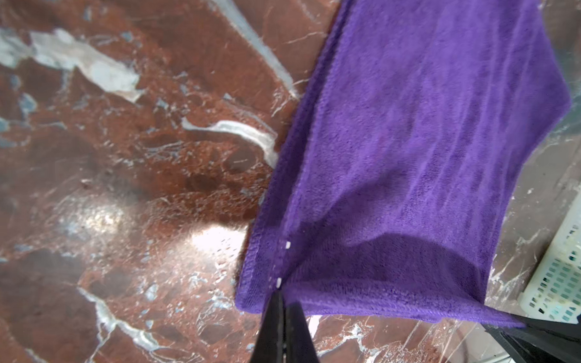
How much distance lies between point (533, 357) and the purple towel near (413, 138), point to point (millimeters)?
254mm.
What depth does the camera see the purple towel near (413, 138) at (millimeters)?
152mm.
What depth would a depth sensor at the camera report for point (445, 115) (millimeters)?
163mm.
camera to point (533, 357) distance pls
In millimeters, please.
221mm.
